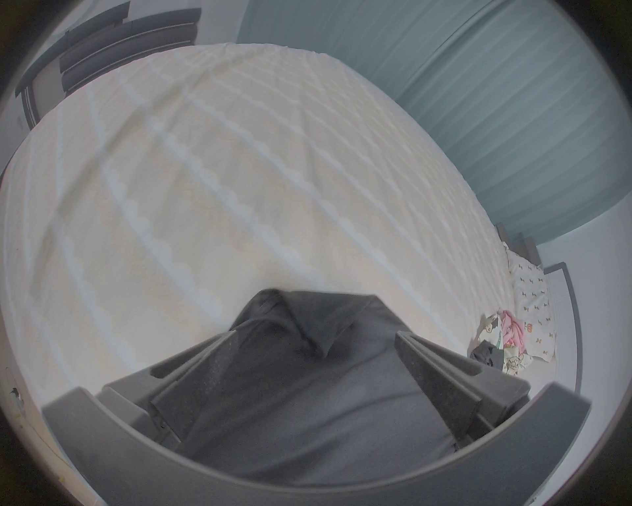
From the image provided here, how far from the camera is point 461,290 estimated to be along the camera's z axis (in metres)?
0.282

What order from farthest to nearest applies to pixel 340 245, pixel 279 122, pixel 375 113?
1. pixel 375 113
2. pixel 279 122
3. pixel 340 245

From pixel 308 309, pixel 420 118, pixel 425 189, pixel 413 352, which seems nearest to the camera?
pixel 413 352

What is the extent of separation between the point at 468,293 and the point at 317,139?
434mm

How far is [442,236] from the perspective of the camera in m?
0.307

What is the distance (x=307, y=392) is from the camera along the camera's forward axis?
11.5 cm

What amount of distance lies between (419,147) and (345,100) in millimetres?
306

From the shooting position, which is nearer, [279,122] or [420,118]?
[279,122]

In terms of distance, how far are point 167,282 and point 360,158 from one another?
0.306m

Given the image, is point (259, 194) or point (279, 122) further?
point (279, 122)

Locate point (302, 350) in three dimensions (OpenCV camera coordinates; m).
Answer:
(-0.010, 0.078, 0.126)

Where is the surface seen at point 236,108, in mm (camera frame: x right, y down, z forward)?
(-115, -211, 190)

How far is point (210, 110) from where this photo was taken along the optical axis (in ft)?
0.558

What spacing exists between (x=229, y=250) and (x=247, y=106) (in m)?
0.231

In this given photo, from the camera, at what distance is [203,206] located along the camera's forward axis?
0.135m

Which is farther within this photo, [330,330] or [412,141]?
[412,141]

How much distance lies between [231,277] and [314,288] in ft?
0.238

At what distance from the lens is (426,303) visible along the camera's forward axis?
8.53 inches

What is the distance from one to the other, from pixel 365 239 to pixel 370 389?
0.539 feet

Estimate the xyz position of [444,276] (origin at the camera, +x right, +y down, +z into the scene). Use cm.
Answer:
(23.3, 4.3, 26.2)

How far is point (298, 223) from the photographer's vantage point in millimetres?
170

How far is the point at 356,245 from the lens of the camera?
19.3cm

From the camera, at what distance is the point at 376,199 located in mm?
241
